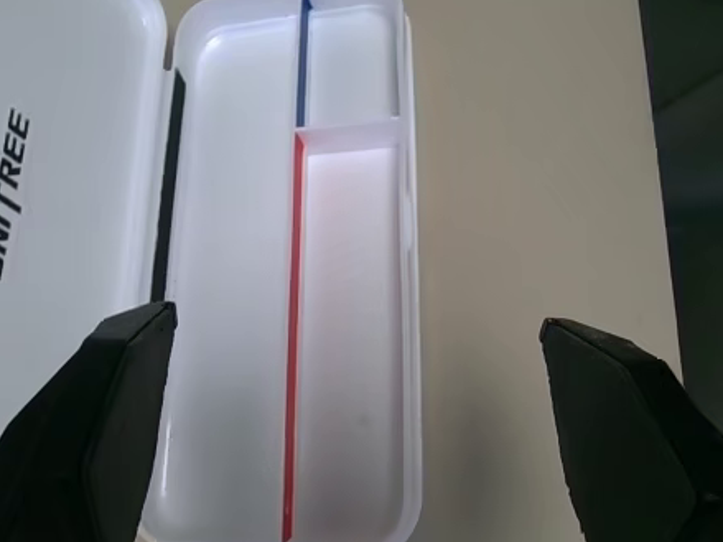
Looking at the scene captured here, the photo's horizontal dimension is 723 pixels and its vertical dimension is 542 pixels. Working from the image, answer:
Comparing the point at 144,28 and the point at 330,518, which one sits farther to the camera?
the point at 144,28

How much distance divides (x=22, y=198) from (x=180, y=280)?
0.185 feet

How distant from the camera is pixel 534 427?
18.8 cm

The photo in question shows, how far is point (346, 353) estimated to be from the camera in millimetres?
201

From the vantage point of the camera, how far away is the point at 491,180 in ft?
0.708

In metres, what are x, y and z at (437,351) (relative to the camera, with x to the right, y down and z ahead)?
(0.023, 0.025, 0.200)

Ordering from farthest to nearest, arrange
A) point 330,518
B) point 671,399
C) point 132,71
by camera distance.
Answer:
1. point 132,71
2. point 330,518
3. point 671,399

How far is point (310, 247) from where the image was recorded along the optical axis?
216 mm

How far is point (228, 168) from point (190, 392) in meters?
0.082

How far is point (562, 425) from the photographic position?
4.54 inches

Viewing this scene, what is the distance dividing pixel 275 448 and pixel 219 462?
1.8 cm

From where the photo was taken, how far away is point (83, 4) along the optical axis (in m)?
0.223

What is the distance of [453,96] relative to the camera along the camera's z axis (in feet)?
0.750

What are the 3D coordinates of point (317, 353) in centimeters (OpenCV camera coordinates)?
(-1.4, 2.6, 20.3)

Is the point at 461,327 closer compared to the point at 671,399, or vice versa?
the point at 671,399

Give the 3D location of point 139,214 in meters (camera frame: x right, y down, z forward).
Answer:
(-0.076, -0.019, 0.217)

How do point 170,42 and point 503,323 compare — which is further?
point 170,42

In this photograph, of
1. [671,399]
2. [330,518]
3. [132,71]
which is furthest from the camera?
[132,71]

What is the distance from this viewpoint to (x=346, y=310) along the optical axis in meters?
0.206

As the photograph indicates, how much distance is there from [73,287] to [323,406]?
0.086m

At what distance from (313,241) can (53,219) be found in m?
0.083

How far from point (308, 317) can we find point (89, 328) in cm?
6.9

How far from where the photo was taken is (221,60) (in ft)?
0.823
